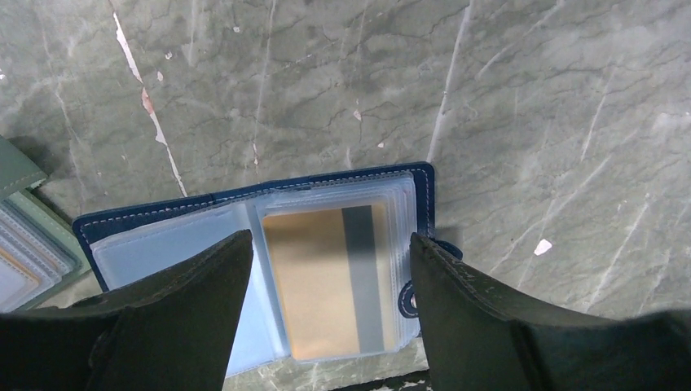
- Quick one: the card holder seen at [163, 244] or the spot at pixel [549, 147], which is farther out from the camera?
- The spot at pixel [549, 147].
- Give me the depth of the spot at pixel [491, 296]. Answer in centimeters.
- 8.1 centimeters.
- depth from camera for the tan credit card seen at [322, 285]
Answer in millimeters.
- 167 millimeters.
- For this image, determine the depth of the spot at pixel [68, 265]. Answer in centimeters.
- 15.8 centimeters.
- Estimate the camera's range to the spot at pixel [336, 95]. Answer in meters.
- 0.149 meters.
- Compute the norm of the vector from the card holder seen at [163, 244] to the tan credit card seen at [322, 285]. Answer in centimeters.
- 7.2 centimeters.
